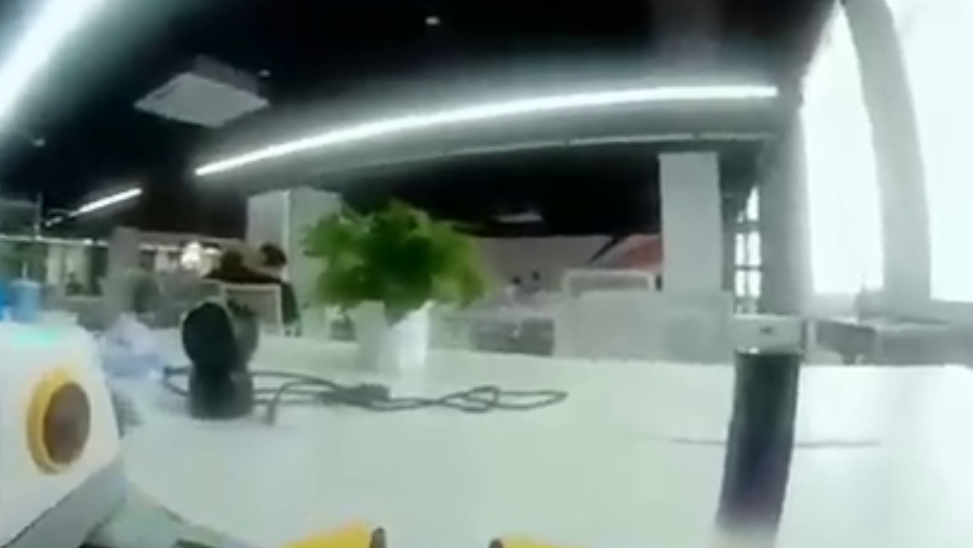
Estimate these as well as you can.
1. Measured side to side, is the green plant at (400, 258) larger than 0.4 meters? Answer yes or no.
no
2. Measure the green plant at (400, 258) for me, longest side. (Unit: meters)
Lengthwise, the green plant at (400, 258) comes in at around 0.28 meters.
